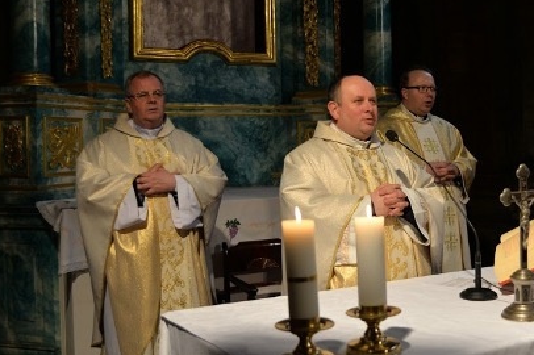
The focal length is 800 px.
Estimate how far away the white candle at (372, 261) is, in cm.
190.9
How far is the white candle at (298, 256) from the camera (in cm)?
176.8
